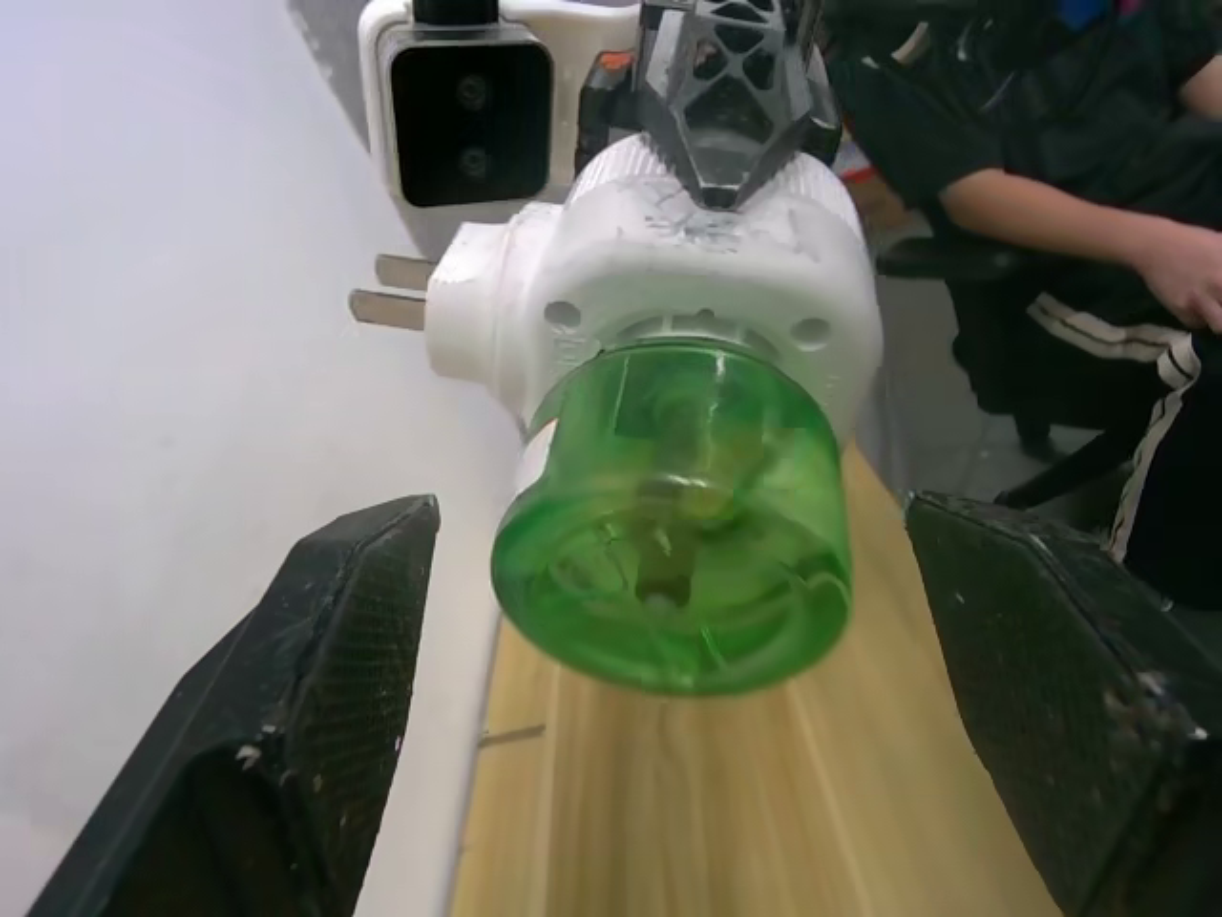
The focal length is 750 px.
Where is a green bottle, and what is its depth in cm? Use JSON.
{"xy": [673, 549], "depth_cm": 9.2}
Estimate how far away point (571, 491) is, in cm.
8.9
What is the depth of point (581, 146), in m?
0.183
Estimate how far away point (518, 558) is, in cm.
9.5
